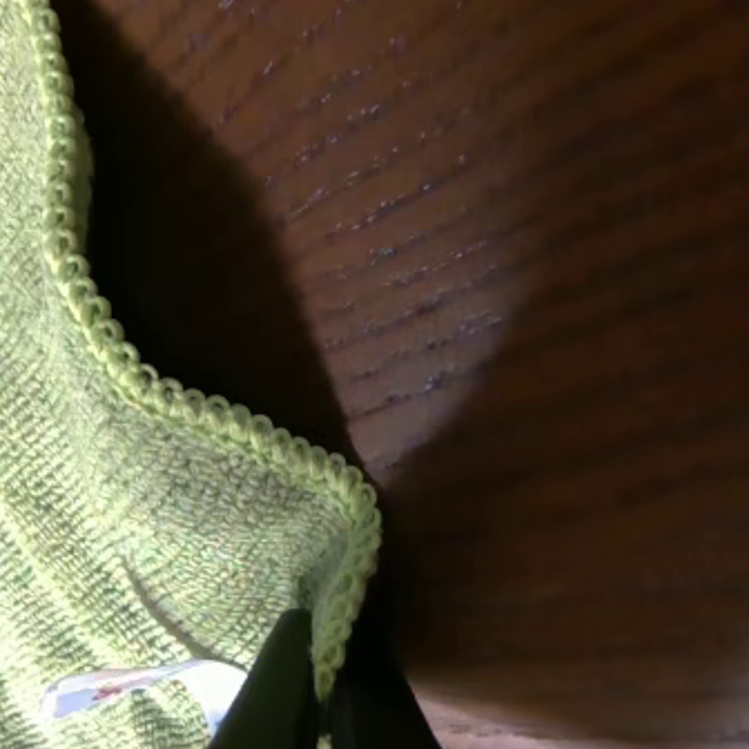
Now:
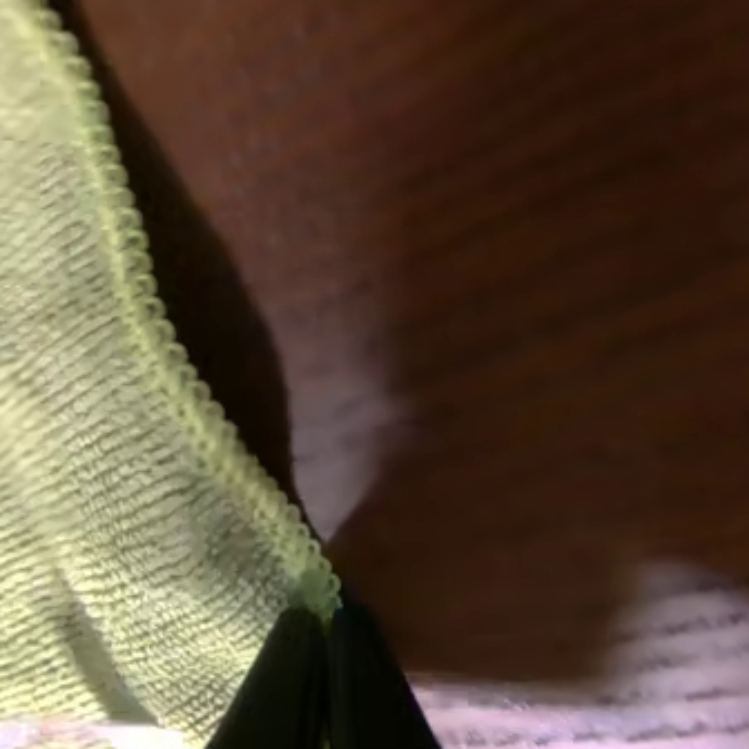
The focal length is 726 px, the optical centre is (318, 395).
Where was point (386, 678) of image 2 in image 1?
on the gripper
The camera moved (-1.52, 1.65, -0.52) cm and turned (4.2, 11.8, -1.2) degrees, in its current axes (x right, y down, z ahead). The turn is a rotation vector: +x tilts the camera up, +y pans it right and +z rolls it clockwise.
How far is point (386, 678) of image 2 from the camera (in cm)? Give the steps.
Same point in image 1: it moves with the camera, so can't triangulate
Depth by eye ≈ 7.6 cm
